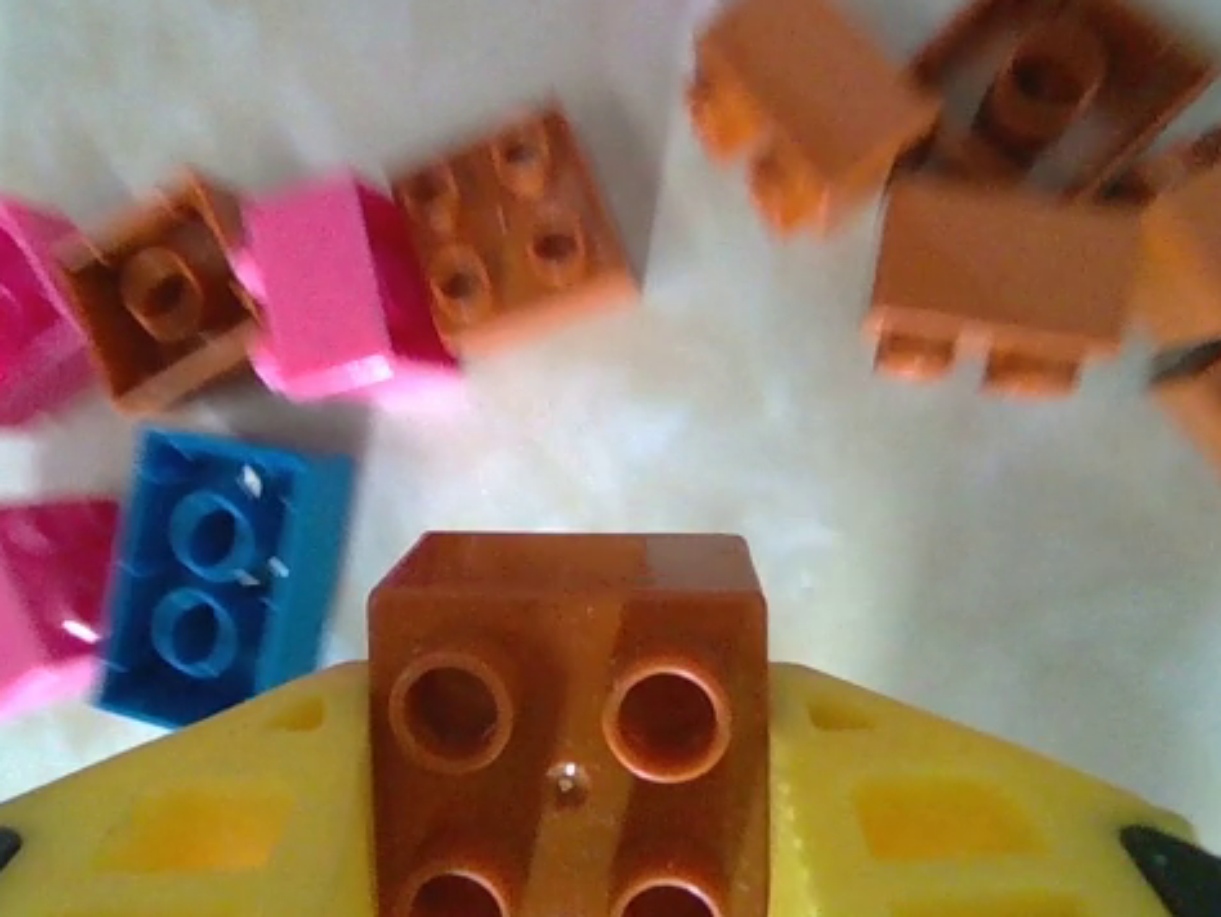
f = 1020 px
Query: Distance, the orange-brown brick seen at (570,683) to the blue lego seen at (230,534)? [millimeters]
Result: about 117 millimeters
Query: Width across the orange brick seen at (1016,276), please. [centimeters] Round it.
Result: about 3 centimeters
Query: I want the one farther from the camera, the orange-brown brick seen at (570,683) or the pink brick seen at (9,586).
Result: the pink brick
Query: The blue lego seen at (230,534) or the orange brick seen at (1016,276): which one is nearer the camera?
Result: the orange brick
